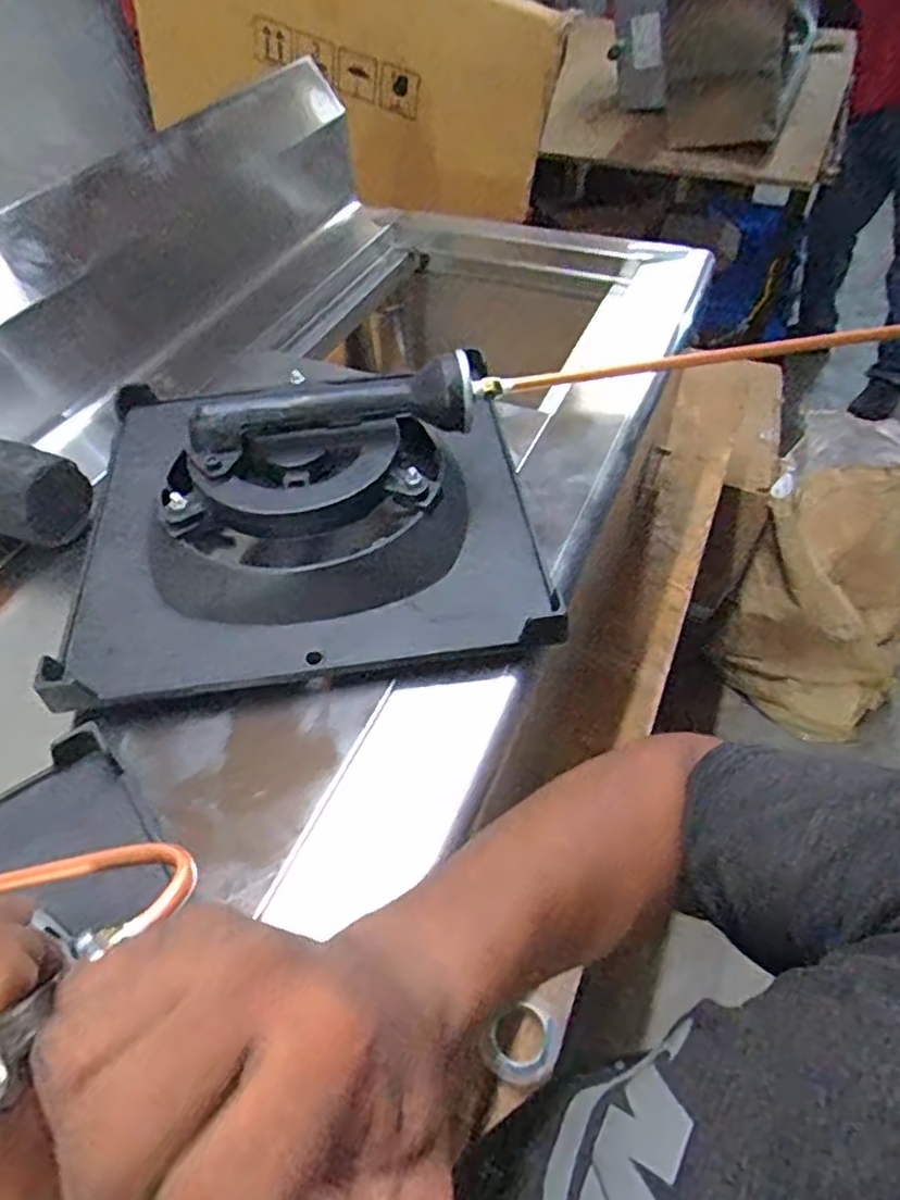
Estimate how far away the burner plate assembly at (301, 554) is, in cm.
48.0
